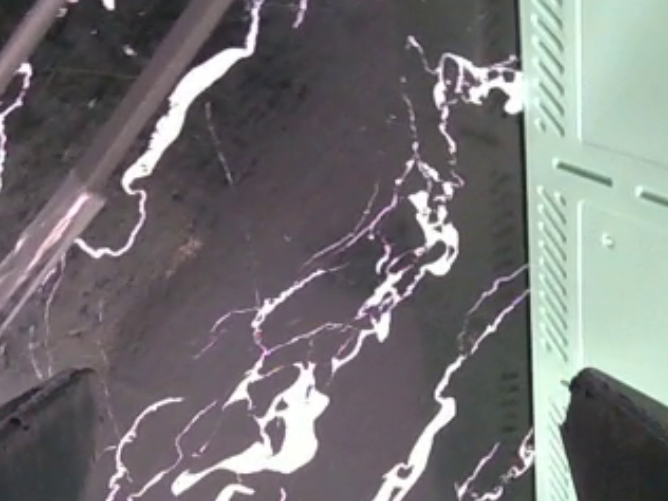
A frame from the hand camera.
What is the distance between the camera and the surface at (379, 269)? -> around 0.264 metres
How much extra distance from the camera does the surface at (580, 180) have compared with the surface at (110, 3)? -> around 0.046 metres
From this vantage point, how far off is the surface at (537, 324)? -> around 0.294 metres
Can you estimate how far the surface at (383, 79) is from the surface at (379, 269)? -> around 0.060 metres
What's the straight distance from the surface at (580, 180) over to the surface at (193, 138)? -> around 0.116 metres
Between the surface at (123, 250) and the surface at (537, 324), how far is it? -> around 0.149 metres
i need the depth for the surface at (193, 138) -> around 0.225 metres
Camera-to-surface at (383, 79) range? -> around 0.243 metres
